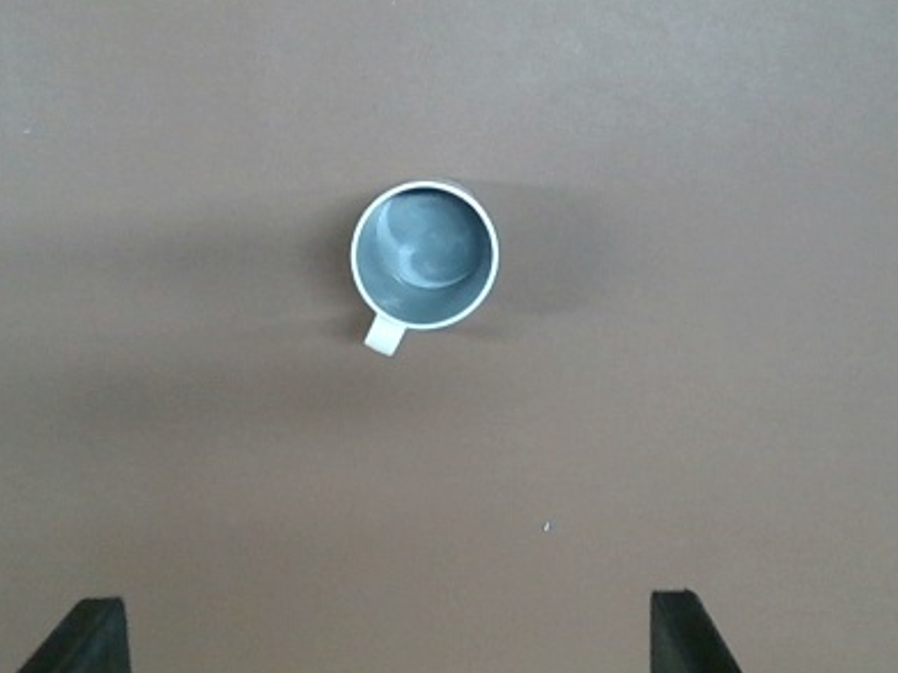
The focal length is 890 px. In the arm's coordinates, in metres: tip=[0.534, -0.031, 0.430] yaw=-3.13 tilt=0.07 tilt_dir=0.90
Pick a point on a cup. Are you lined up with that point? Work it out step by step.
Cup: pixel (423, 251)
Spot straight below the gripper: (459, 261)
Gap right in the image ≈ -0.023 m
Gap up in the image ≈ 0.007 m
Image right, in the arm's axes = (cos(yaw), sin(yaw)) = (cos(-3.13), sin(-3.13)) = (-1.000, -0.012)
Image up, in the arm's axes = (-sin(yaw), cos(yaw)) = (0.012, -1.000)
Move = gap right × image right + gap up × image up = -0.023 × (-1.000, -0.012) + 0.007 × (0.012, -1.000) = (0.023, -0.007) m
Target = tip + move = (0.534, -0.031) + (0.023, -0.007) = (0.557, -0.038) m
Distance to move = √(0.023² + (-0.007)²) = 0.024 m
Lined up (within 0.02 m)? 0.024 ≥ 0.02, so no
